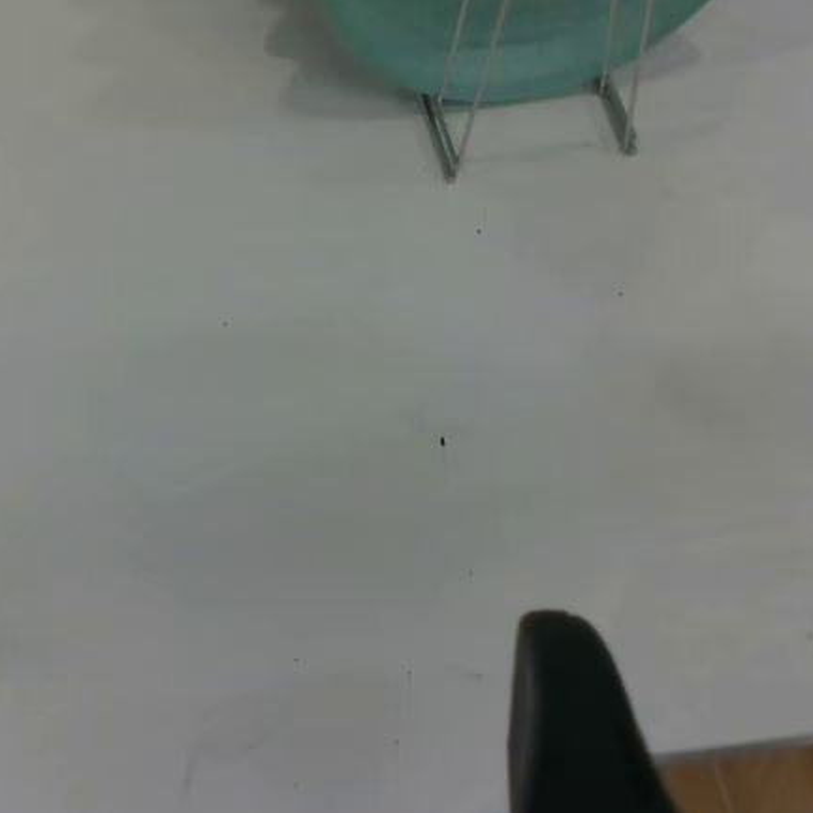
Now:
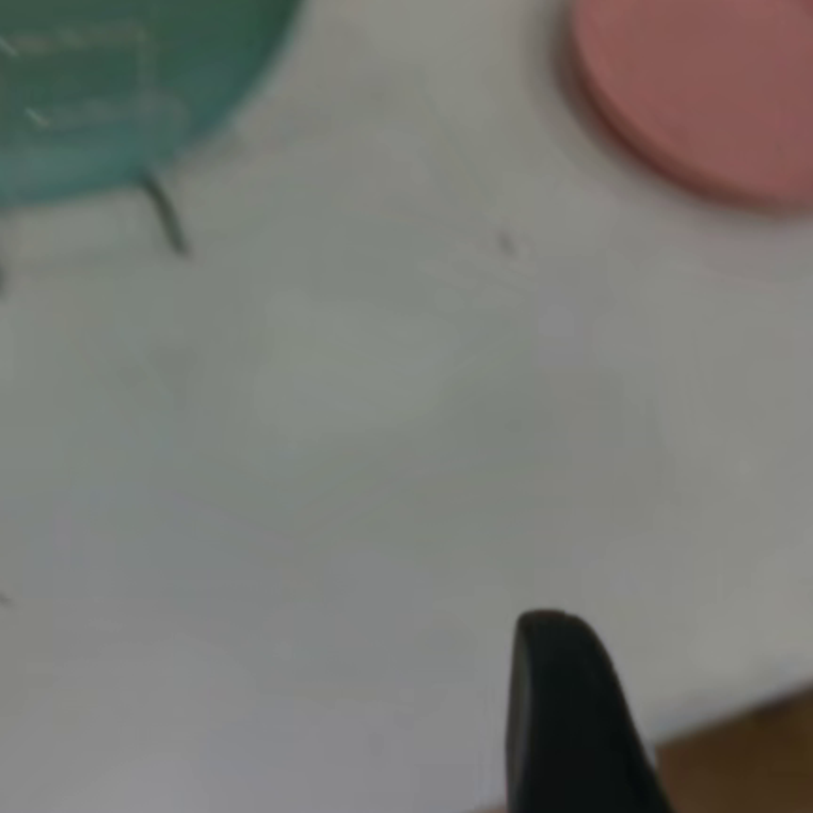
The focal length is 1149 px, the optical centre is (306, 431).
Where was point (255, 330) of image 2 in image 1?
[697, 226]
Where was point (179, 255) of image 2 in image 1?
[627, 158]
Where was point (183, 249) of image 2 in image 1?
[631, 153]
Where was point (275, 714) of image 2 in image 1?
[690, 578]
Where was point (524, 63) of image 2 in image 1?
out of view
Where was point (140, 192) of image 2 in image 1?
[594, 96]
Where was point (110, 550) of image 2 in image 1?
[537, 409]
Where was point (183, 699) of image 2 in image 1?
[598, 549]
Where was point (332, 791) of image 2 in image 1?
[744, 659]
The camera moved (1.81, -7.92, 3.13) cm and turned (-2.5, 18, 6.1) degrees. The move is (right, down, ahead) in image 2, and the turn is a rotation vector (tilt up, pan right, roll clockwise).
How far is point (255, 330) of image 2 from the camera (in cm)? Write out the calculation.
In image 1: (697, 226)
Lens distortion: small
With the camera's turn undone = (697, 226) rotated by (2.5, -18, -6.1) degrees = (299, 165)
Parallax in y = 165 − 330 = -165 px
Pixels from centre = 165 − 431 = -266 px
Depth = (focal length × move down − pixels from centre × move ahead) / parallax = (1149 × (-7.92) − (-266) × 3.13) / (-165) = (-9100.08 − (-832.58)) / (-165) = -8267.5 / (-165) = 50.1 cm
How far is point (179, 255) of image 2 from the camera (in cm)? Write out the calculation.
In image 1: (627, 158)
Lens distortion: small
With the camera's turn undone = (627, 158) rotated by (2.5, -18, -6.1) degrees = (228, 101)
Parallax in y = 101 − 255 = -154 px
Pixels from centre = 101 − 431 = -330 px
Depth = (focal length × move down − pixels from centre × move ahead) / parallax = (1149 × (-7.92) − (-330) × 3.13) / (-154) = (-9100.08 − (-1032.9)) / (-154) = -8067.18 / (-154) = 52.4 cm
